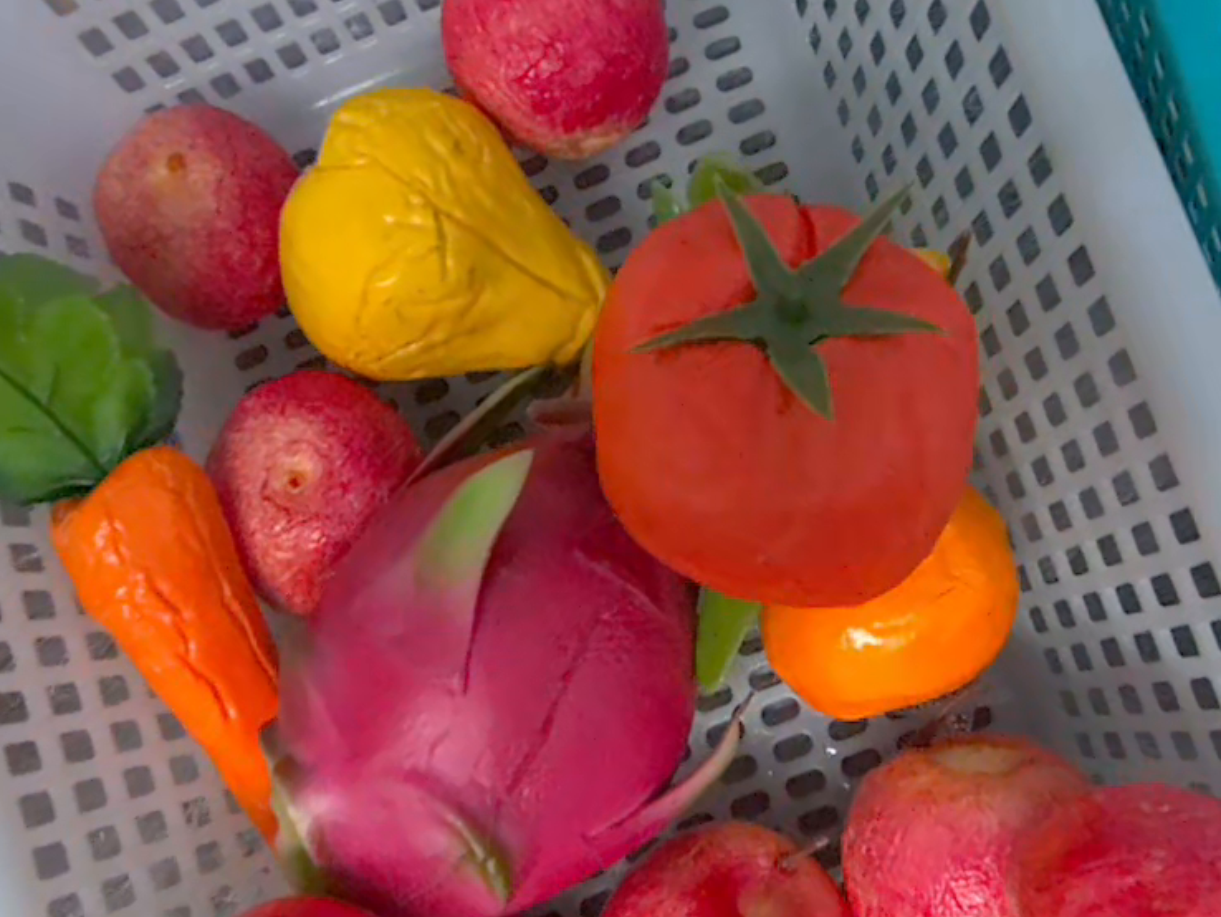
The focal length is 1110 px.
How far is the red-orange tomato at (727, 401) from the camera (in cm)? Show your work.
True size ~ 6.9 cm
Edge pixels: (594, 374), (972, 451)
Size in pixels = sqrt((972 - 594)**2 + (451 - 374)**2) = 386 px
Distance = focal length * true size / size in pixels = 1110 * 6.9 / 386 = 19.8 cm
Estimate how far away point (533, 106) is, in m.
0.278
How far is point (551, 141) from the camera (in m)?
0.288
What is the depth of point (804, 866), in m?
0.268
